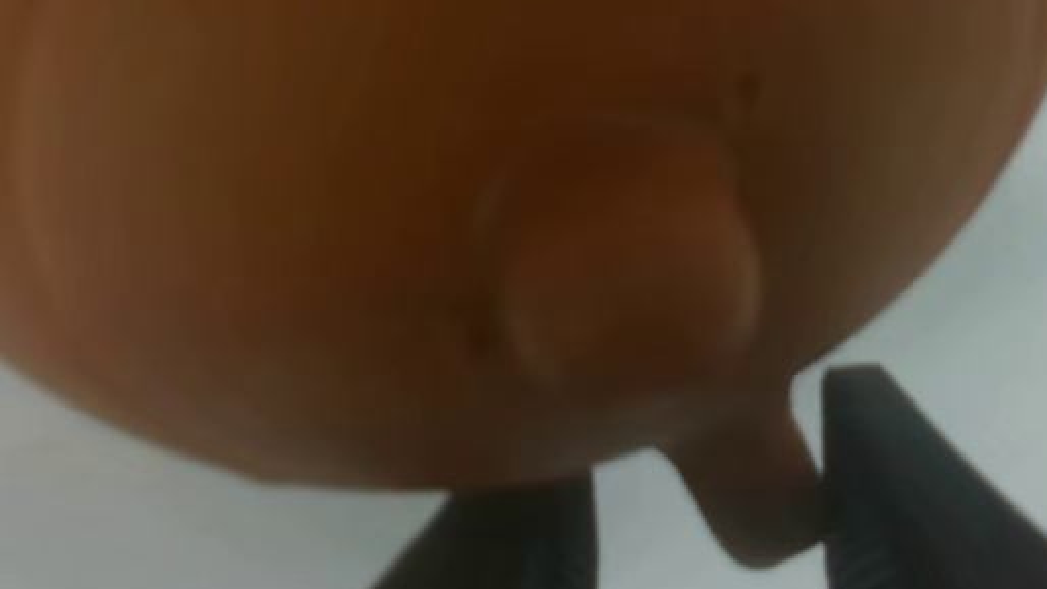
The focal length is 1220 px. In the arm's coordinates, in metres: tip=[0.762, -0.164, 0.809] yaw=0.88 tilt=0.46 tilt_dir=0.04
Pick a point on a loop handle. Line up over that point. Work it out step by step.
Loop handle: at (744, 502)
Going straight down, the gripper lands at: (695, 437)
Error right in the image: about 0.000 m
Error up in the image: about 0.008 m (measured parallel to the ground, though from here the point appears below the landing spot)
Image right, in the arm's axes = (cos(yaw), sin(yaw)) = (cos(0.88), sin(0.88)) = (0.637, 0.771)
Image up, in the arm's axes = (-sin(yaw), cos(yaw)) = (-0.771, 0.637)
Move = error right * image right + error up * image up = 0.000 * (0.637, 0.771) + 0.008 * (-0.771, 0.637) = (-0.006, 0.005) m
Target = tip + move = (0.762, -0.164) + (-0.006, 0.005) = (0.756, -0.159) m
Length of the move = sqrt((-0.006)^2 + 0.005^2) = 0.008 m
Lined up before moving (within 0.02 m)? 0.008 < 0.02, so yes
